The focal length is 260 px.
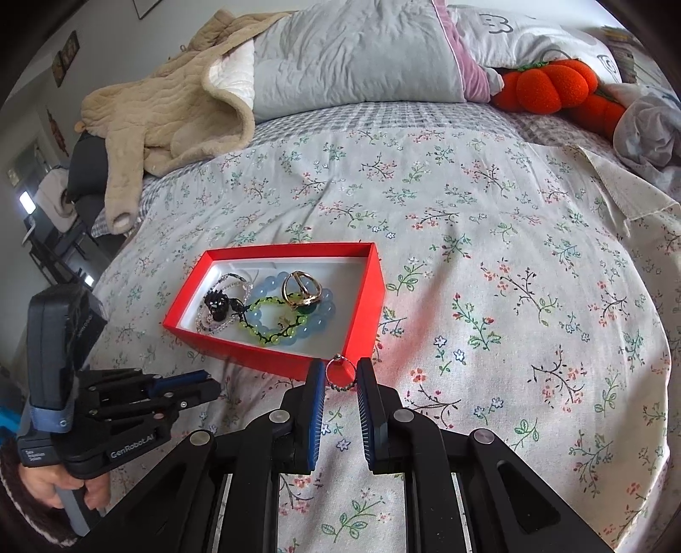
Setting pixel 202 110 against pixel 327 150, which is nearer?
pixel 327 150

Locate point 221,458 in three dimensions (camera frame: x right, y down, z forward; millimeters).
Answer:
(-35, 47, 61)

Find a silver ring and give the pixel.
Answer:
(341, 377)

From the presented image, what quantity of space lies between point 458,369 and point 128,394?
251mm

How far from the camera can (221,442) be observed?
0.067 m

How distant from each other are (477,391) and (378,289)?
0.107 meters

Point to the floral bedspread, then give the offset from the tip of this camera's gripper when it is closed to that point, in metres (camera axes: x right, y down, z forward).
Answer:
(490,238), offset (0.146, -0.097, 0.098)

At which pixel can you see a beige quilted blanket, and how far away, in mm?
(170, 111), 617 mm

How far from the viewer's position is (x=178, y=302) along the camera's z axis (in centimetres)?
21.3

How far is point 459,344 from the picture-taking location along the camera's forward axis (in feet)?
0.590

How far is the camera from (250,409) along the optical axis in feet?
0.598

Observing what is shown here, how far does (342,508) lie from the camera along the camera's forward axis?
0.429 ft

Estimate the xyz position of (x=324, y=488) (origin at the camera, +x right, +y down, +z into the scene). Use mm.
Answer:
(-12, 126, 143)

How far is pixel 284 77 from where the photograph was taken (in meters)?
0.516

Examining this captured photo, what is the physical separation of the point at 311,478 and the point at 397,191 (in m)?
0.336

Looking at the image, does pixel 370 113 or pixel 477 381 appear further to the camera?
pixel 370 113

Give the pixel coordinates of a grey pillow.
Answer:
(358,55)

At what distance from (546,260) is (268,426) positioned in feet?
0.877

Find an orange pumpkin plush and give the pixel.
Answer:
[549, 85]

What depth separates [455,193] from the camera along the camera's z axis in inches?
11.92

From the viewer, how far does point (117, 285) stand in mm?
364

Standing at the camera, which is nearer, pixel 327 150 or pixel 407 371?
pixel 407 371
